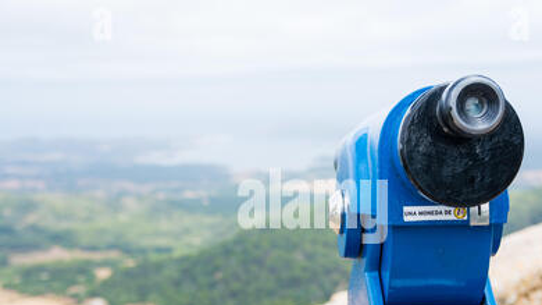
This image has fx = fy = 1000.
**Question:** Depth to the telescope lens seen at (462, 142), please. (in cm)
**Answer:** Close to 112.0 centimeters.

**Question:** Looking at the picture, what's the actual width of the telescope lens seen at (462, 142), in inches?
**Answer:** Roughly 5.6 inches.

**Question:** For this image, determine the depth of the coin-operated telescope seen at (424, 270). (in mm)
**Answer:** Depth: 1214 millimeters.

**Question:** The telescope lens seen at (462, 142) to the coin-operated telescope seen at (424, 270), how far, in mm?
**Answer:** Approximately 177 millimeters.

